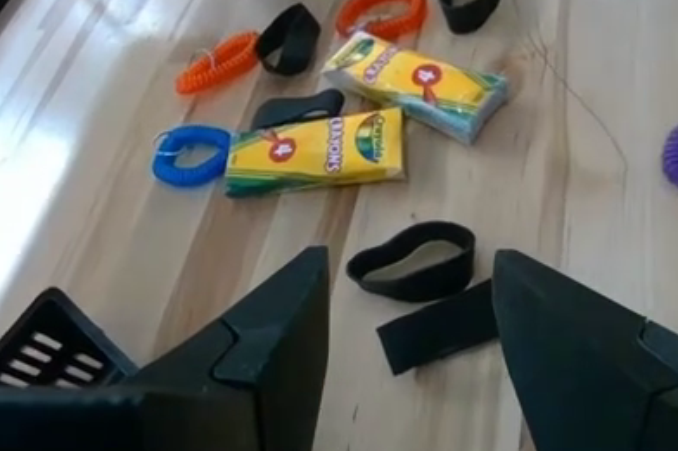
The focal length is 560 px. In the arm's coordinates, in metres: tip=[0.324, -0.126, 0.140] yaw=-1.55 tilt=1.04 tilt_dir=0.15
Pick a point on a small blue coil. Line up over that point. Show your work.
Small blue coil: pixel (194, 154)
Spot straight below the gripper: (461, 444)
Gap right in the image ≈ -0.139 m
Gap up in the image ≈ 0.167 m
Image right, in the arm's axes = (cos(yaw), sin(yaw)) = (cos(-1.55), sin(-1.55)) = (0.021, -1.000)
Image up, in the arm's axes = (-sin(yaw), cos(yaw)) = (1.000, 0.021)
Move = gap right × image right + gap up × image up = -0.139 × (0.021, -1.000) + 0.167 × (1.000, 0.021) = (0.164, 0.143) m
Goal = tip + move = (0.324, -0.126) + (0.164, 0.143) = (0.488, 0.017) m
Distance to move = √(0.164² + 0.143²) = 0.218 m
Already lined up (within 0.02 m)? 0.218 ≥ 0.02, so no
